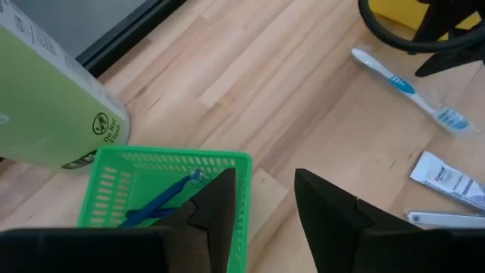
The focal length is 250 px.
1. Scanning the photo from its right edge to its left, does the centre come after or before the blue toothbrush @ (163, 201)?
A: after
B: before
B: before
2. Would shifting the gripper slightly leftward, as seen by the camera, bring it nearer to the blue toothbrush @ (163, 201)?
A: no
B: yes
B: yes
